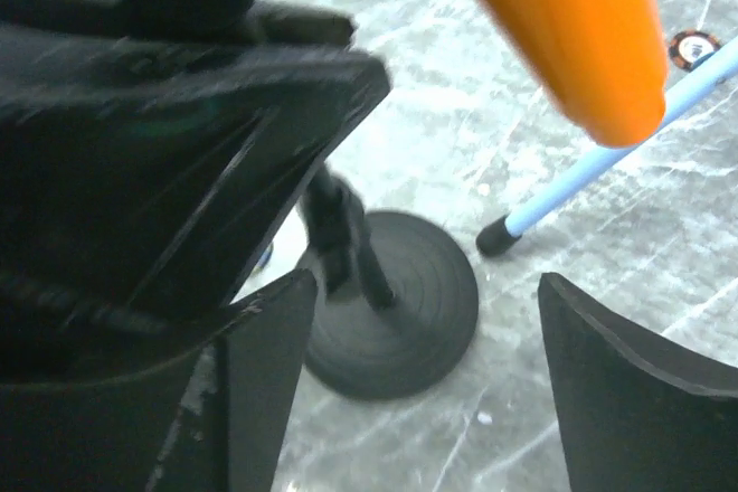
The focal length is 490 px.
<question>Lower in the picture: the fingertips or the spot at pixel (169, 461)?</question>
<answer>the spot at pixel (169, 461)</answer>
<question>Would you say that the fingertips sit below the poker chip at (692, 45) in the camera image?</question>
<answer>yes</answer>
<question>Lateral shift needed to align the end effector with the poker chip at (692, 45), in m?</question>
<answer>0.196 m right</answer>
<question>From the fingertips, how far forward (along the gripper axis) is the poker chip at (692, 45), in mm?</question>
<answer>260 mm</answer>
